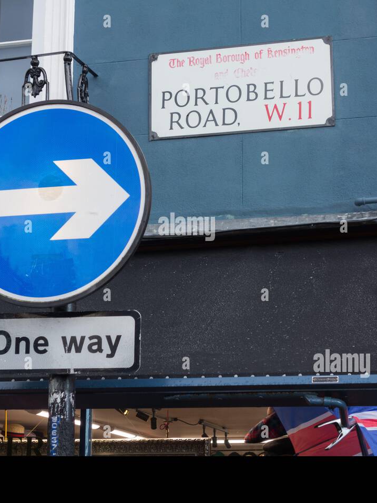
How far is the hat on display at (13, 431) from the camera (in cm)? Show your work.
Edge pixels: (2, 429), (25, 430)
Physical span ≈ 19.0 cm
Span in pixels = √((25 - 2)² + (430 - 429)²) = 23 px
Focal length ≈ 770 px
Depth = focal length × physical span / span in pixels = 770 × 19.0 / 23 = 636.1 cm
